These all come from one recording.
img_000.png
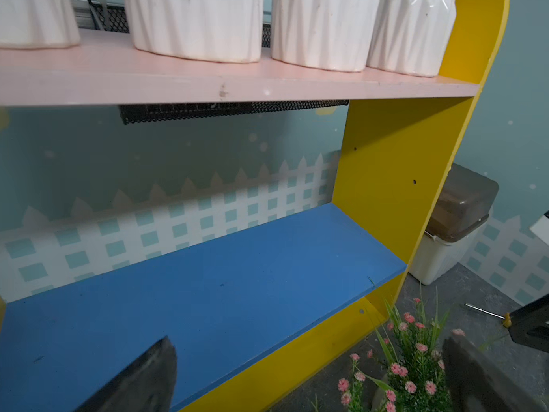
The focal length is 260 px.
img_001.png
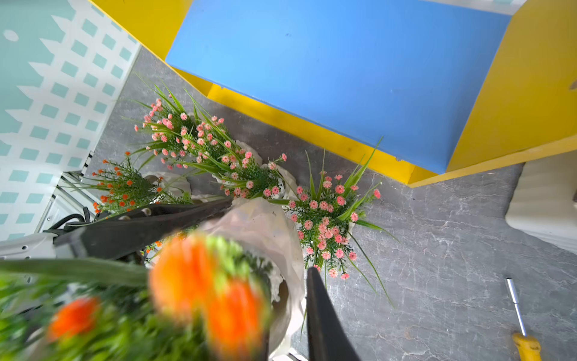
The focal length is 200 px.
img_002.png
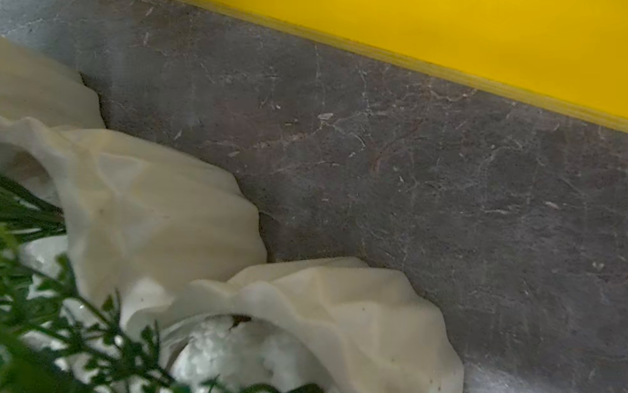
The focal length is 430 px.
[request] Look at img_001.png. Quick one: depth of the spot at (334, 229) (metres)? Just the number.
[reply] 0.258
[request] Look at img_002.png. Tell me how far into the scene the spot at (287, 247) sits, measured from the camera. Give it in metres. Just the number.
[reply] 0.186
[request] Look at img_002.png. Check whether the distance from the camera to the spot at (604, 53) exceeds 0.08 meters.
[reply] yes
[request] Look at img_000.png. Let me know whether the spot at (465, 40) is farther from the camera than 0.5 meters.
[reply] no
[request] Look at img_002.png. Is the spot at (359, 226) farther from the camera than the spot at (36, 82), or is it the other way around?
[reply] spot at (36, 82)
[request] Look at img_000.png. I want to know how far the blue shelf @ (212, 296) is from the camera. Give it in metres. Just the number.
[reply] 0.353
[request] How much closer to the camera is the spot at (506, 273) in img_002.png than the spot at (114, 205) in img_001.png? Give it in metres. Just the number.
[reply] 0.211
